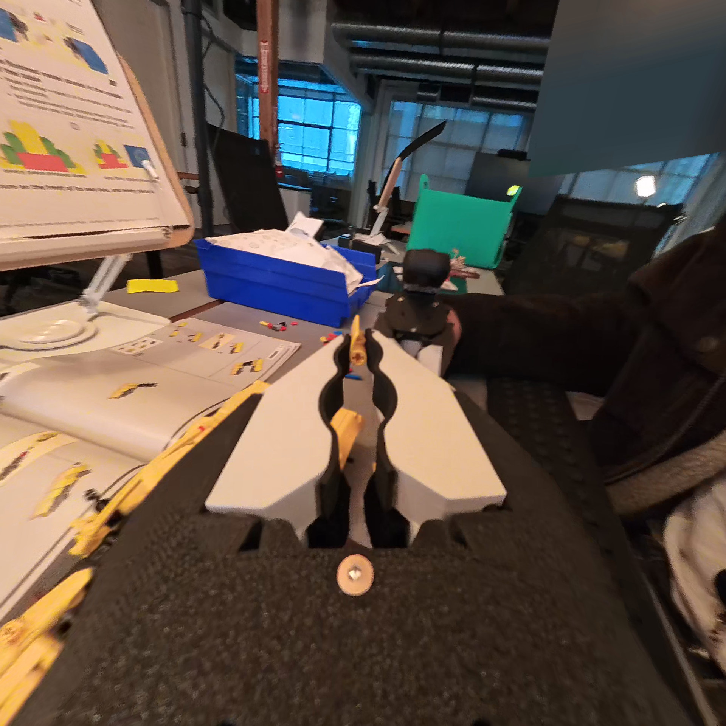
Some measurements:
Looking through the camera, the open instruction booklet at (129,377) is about 309 millimetres away.
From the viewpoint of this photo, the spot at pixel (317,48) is 4416 millimetres away.
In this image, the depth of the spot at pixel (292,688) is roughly 39 millimetres.
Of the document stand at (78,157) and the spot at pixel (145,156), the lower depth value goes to the document stand at (78,157).
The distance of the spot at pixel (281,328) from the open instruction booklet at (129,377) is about 229 millimetres.
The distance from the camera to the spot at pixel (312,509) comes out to 69 millimetres.
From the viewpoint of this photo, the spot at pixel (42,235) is 281 millimetres away.
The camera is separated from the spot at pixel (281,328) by 501 millimetres.
